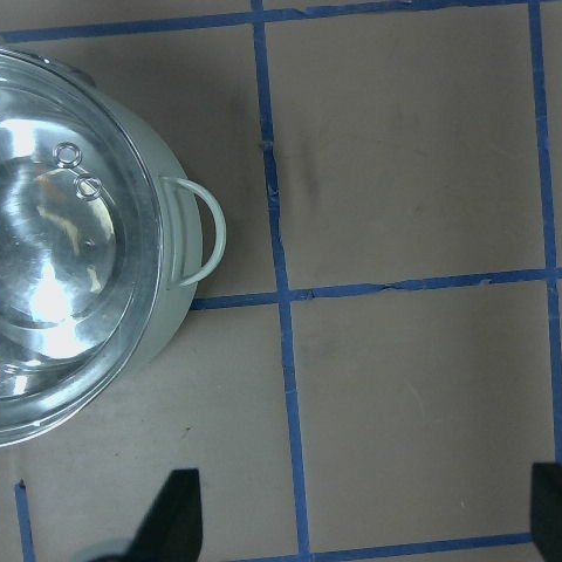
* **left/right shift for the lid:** left: 21.4 cm
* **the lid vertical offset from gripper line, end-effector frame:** up: 7.7 cm
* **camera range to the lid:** 40.3 cm
